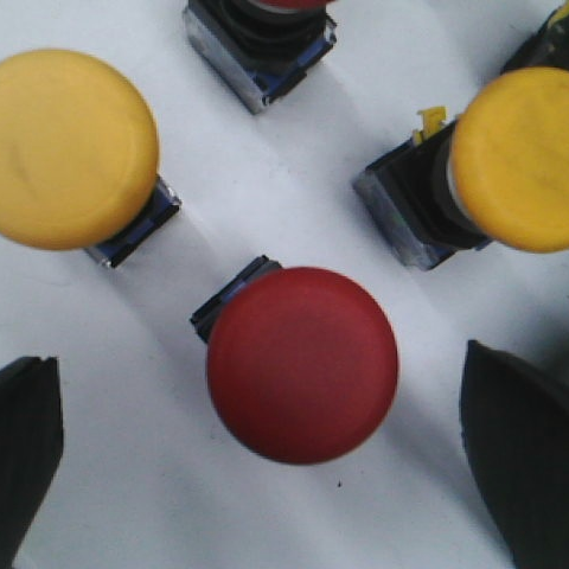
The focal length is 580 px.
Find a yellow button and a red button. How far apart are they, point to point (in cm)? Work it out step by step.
Yellow button: pixel (55, 148), depth ≈ 10.9 cm
Red button: pixel (302, 366), depth ≈ 11.3 cm
Difference in the image plane ≈ 6.2 cm
Depth difference = 11.3 - 10.9 = 0.4 cm
Distance = √(difference in the image plane² + depth difference²) = √(6.2² + 0.4²) = 6.2 cm
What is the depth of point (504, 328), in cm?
19.6
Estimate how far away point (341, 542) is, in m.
0.187
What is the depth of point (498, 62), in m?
0.198
